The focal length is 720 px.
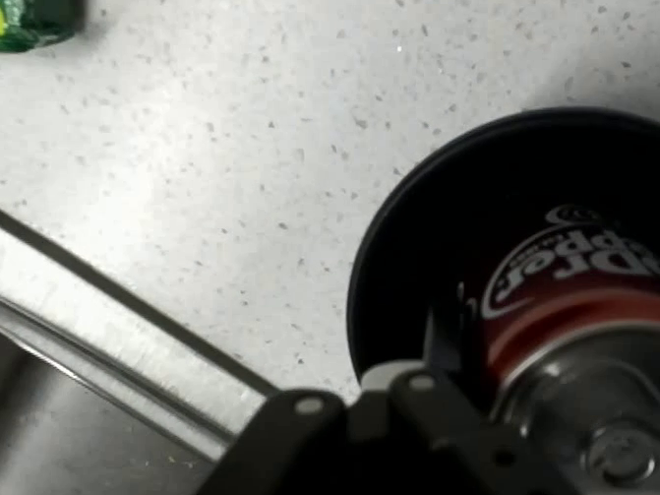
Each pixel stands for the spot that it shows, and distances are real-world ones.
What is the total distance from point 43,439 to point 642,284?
443mm

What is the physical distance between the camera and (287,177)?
0.847 ft

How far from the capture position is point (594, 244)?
0.492ft

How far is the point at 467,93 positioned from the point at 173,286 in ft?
0.43

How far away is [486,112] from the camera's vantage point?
0.23 metres

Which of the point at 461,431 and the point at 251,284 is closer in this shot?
the point at 461,431

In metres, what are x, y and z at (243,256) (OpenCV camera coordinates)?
(-0.031, 0.003, 0.273)

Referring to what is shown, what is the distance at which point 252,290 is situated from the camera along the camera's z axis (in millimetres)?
277

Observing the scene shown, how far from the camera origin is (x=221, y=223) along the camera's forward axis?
270 mm

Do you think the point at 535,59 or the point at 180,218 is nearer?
the point at 535,59

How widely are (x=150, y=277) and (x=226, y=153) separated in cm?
5.9

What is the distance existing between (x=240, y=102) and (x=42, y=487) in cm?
36.0

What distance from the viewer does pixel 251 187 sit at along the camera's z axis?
263 mm

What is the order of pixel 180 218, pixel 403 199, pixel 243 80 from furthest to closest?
pixel 180 218
pixel 243 80
pixel 403 199

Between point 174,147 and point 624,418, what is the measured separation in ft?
0.62

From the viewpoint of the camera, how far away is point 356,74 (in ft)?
0.79

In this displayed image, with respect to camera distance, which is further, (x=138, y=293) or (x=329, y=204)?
(x=138, y=293)

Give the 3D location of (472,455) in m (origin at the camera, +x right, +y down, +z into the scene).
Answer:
(0.018, 0.027, 0.091)

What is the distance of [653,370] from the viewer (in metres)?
0.12

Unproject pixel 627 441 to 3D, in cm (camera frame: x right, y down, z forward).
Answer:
(5.3, 3.5, 12.3)

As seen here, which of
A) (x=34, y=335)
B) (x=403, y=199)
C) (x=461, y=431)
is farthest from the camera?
(x=34, y=335)

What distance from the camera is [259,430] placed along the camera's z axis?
0.370 feet

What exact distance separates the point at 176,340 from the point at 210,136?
0.271 ft
